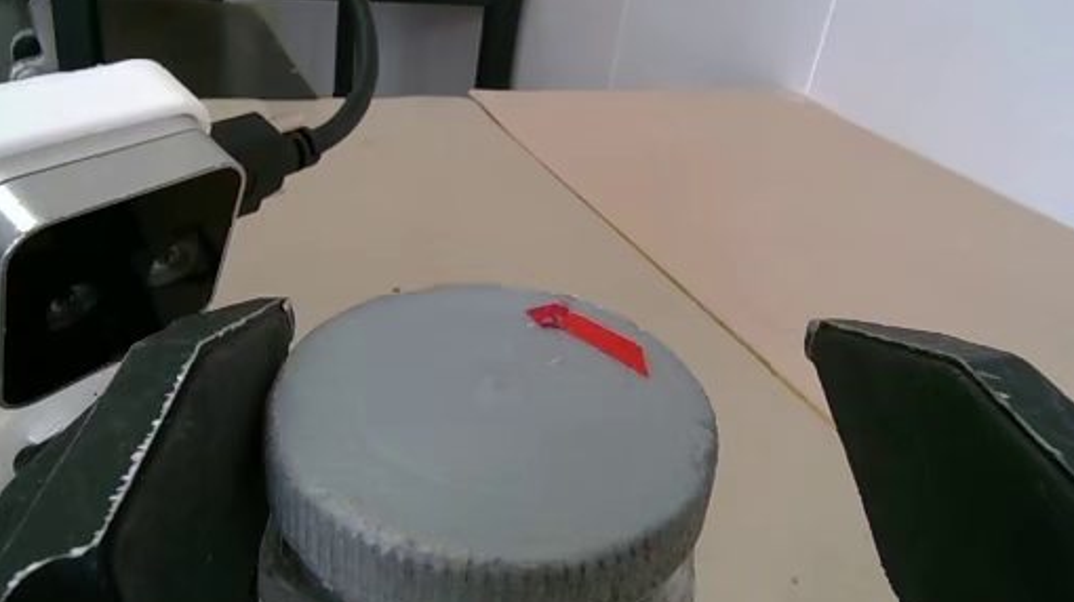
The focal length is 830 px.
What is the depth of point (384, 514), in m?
0.07
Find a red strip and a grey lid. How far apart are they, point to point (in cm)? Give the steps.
Red strip: at (554, 314), depth ≈ 9.5 cm
Grey lid: at (481, 476), depth ≈ 7.2 cm
Gap in the image plane ≈ 1.5 cm
Depth gap = 9.5 − 7.2 = 2.3 cm
Total distance = √(gap in the image plane² + depth gap²) = √(1.5² + 2.3²) = 2.7 cm
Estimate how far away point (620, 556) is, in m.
0.07
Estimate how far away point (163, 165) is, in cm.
13.1
